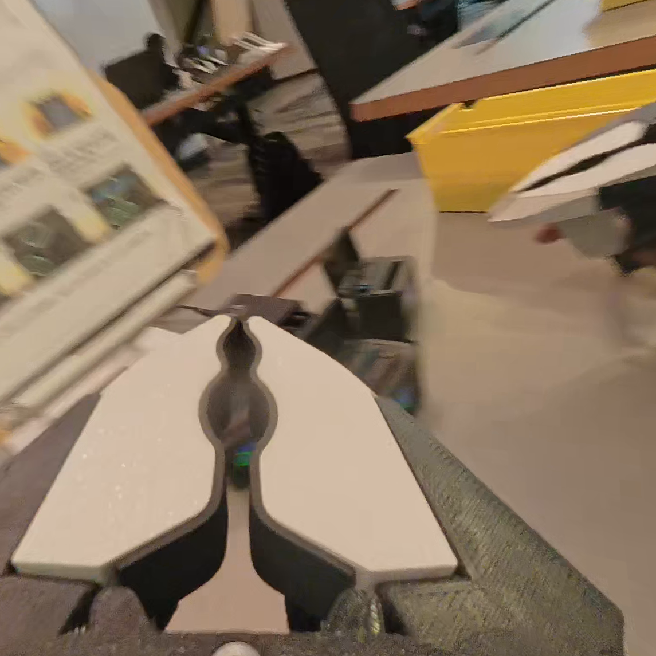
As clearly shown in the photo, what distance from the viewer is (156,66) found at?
6.480 feet

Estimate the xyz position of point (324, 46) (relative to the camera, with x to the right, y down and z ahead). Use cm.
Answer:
(-3.0, -75.8, 131.9)

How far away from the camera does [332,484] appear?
0.076m

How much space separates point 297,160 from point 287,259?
2.175 meters

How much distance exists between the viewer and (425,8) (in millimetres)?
3195

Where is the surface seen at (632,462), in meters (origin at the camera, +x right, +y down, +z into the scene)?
(0.170, 0.080, 0.301)

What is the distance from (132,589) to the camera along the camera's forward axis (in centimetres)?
5.8

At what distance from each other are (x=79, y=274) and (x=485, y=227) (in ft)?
1.461

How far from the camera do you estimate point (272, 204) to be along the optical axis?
2590 mm

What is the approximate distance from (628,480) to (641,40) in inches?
23.22

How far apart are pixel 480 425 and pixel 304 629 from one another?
18.0cm

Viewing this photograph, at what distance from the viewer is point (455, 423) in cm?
35.2

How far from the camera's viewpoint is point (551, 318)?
1.383 ft

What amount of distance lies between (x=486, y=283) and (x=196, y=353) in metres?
0.424

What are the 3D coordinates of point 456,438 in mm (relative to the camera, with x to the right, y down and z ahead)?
(84, 78, 340)

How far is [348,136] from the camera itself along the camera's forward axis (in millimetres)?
1369

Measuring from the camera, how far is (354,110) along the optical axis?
0.910 m
